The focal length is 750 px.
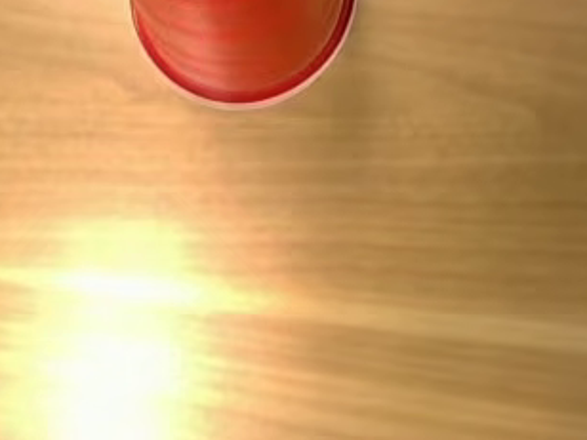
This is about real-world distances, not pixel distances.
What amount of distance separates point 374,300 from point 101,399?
12.8 cm

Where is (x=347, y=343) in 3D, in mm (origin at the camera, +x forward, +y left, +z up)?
(324, -23, -53)

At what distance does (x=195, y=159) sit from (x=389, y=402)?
134mm

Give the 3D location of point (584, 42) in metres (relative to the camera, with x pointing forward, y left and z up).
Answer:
(0.322, -0.113, 0.069)

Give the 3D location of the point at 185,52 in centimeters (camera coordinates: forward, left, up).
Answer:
(27.5, 4.0, 6.1)

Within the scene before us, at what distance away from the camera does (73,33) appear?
0.32 meters

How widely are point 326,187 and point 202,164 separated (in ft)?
0.18

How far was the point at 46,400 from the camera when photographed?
1.067 feet

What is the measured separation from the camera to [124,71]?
1.061 ft

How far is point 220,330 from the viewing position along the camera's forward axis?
324 mm

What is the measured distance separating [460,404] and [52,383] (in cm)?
17.9

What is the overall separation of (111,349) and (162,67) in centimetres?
12.5

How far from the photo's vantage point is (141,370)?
325 mm

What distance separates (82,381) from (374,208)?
0.15 meters

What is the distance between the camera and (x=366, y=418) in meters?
0.32

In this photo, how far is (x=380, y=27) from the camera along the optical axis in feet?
1.06

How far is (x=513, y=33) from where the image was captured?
0.32 metres

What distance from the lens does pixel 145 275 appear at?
12.76 inches
